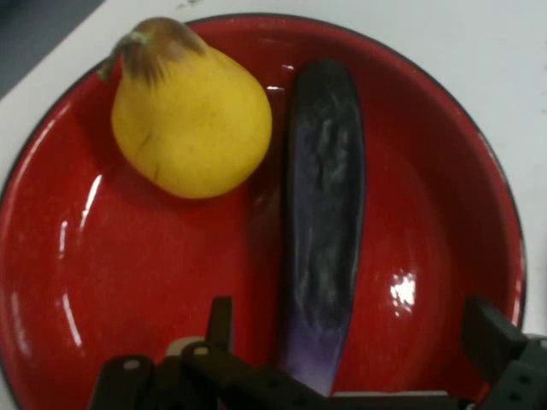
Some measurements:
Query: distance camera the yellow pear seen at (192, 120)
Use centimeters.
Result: 22.5 centimeters
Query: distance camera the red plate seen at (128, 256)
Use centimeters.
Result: 26.3 centimeters
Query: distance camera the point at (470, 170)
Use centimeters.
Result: 26.1 centimeters
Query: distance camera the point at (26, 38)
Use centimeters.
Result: 29.5 centimeters
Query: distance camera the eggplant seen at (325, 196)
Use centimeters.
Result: 23.2 centimeters
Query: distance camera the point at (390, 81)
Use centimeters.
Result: 27.0 centimeters
